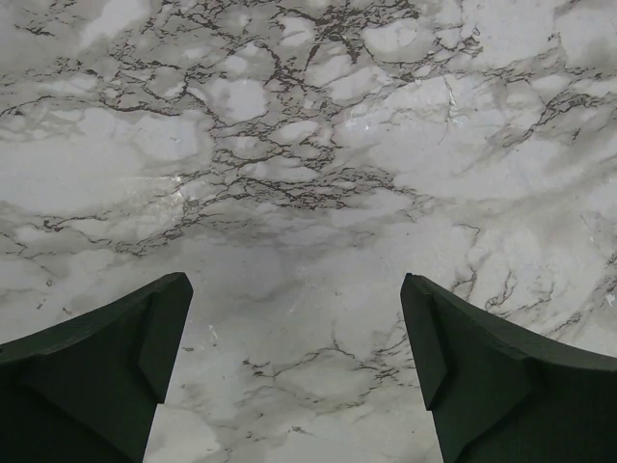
Using depth, how far is pixel (176,346) from pixel (566,225) (cm)? 23.6
what depth is pixel (174,67) at
Report lengths in cm. 19.2
closer one? pixel (566,225) / pixel (56,424) pixel (56,424)
